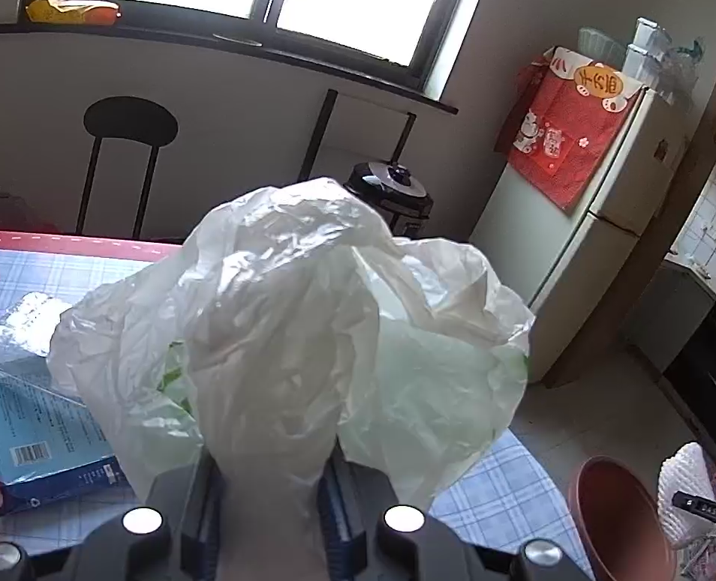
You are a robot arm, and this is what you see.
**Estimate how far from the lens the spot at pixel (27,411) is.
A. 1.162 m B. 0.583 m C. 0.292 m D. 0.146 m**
C

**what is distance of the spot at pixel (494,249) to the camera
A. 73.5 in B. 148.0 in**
A

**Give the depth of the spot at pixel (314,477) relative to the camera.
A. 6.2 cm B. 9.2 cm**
B

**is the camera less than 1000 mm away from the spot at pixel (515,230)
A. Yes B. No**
B

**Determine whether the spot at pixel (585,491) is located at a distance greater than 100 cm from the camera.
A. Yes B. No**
B

